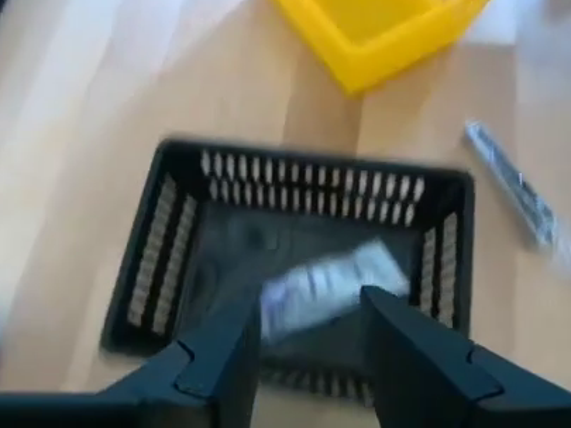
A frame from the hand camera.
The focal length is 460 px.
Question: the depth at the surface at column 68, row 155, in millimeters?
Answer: 296 millimeters or so.

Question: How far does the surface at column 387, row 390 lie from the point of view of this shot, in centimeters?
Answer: Maybe 8.6 centimeters.

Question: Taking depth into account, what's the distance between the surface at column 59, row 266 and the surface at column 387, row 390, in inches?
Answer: My estimate is 9.4 inches.

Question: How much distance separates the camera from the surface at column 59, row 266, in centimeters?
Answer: Its depth is about 26.7 centimeters.

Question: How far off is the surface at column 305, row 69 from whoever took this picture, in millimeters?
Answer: The depth is 307 millimeters.

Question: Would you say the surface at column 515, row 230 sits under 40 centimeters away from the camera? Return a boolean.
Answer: true

